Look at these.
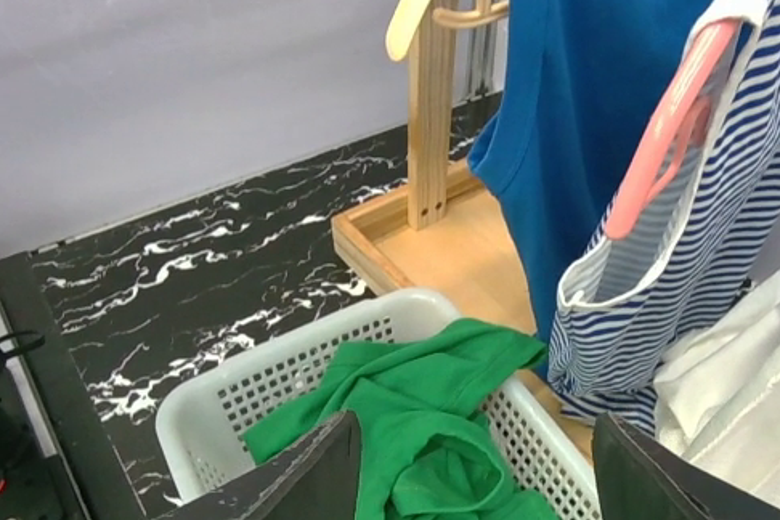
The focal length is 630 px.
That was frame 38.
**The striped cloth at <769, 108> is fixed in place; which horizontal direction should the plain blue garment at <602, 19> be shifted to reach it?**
right

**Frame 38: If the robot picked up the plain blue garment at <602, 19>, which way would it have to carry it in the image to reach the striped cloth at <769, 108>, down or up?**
down

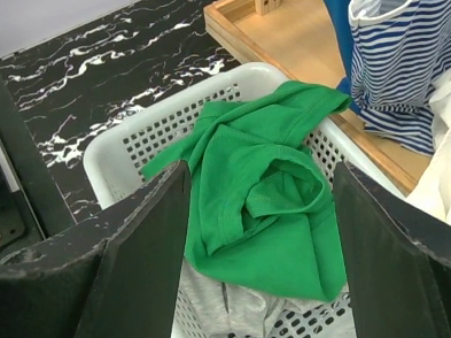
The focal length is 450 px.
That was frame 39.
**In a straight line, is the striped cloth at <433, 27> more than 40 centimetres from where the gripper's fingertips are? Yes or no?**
no

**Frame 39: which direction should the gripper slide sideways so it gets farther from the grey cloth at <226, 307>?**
right

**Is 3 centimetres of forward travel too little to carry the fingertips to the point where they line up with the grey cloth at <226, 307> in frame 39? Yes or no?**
yes

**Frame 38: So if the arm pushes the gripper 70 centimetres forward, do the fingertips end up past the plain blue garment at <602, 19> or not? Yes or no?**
yes

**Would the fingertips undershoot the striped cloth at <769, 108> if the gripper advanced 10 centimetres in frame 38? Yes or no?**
yes

